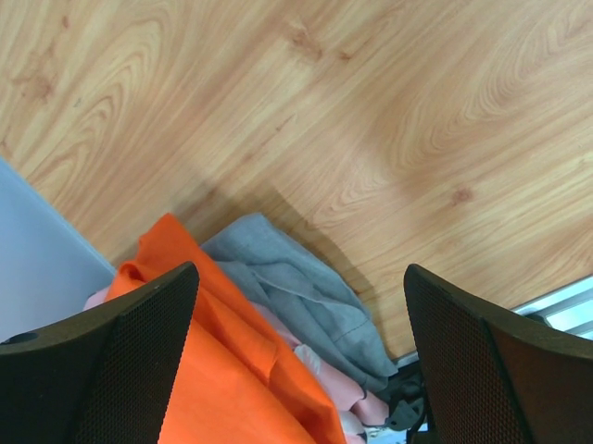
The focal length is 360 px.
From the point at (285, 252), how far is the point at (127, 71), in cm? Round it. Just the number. 21
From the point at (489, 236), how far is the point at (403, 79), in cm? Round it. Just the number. 14
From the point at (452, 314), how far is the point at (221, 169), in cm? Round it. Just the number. 27
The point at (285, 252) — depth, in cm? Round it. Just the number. 30
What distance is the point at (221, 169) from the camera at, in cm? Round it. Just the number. 33
